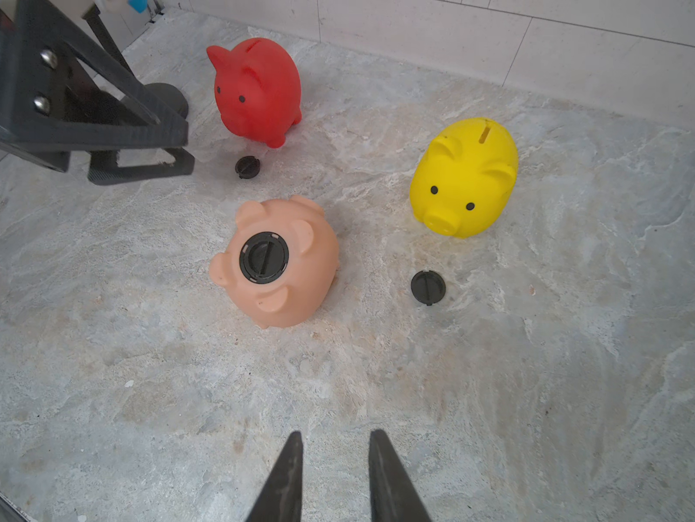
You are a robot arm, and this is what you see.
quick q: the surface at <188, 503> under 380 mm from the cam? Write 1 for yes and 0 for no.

1

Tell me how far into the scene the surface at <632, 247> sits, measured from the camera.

351 mm.

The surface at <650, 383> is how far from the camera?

287 mm.

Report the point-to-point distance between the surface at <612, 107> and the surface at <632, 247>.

229 mm.

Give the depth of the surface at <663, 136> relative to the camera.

425 mm.

